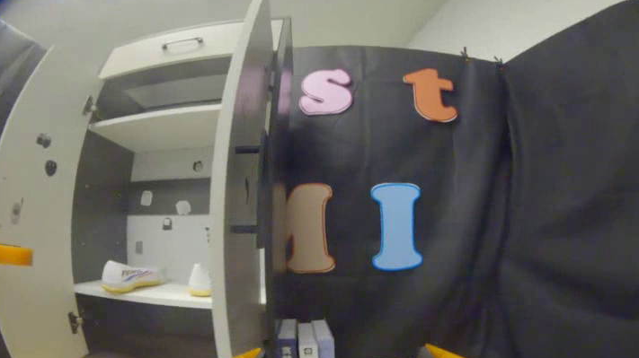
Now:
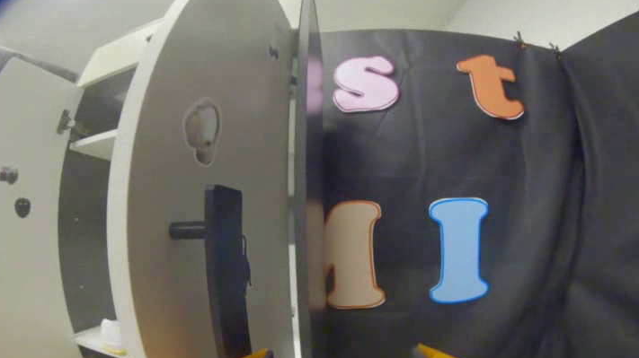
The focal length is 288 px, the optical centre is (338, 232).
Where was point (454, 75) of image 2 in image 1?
[400, 86]
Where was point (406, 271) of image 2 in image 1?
[353, 242]
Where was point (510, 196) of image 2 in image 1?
[441, 182]
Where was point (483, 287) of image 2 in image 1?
[417, 257]
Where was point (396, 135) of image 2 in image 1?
[347, 134]
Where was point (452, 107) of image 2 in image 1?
[395, 111]
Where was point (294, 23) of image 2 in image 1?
[275, 44]
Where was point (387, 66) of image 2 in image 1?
[345, 78]
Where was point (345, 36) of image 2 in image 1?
[314, 51]
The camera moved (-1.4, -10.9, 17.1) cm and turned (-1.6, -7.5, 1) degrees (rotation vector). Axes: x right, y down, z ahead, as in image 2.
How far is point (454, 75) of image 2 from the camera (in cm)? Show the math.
Match in image 1: (400, 86)
Lens distortion: too large to triangulate
Depth by eye ~ 70.2 cm
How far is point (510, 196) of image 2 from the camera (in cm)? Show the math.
Match in image 1: (441, 182)
Lens distortion: too large to triangulate
Depth by eye ~ 68.8 cm
